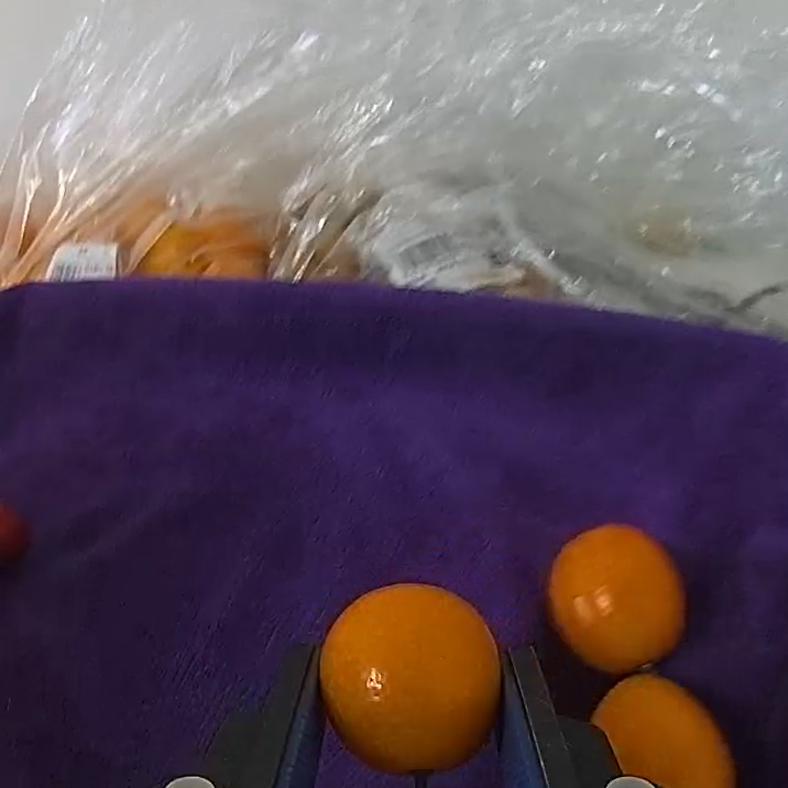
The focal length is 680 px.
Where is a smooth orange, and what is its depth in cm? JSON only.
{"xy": [411, 678], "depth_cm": 9.8}
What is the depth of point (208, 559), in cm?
19.1
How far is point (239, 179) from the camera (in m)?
0.295
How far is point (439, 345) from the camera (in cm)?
22.4
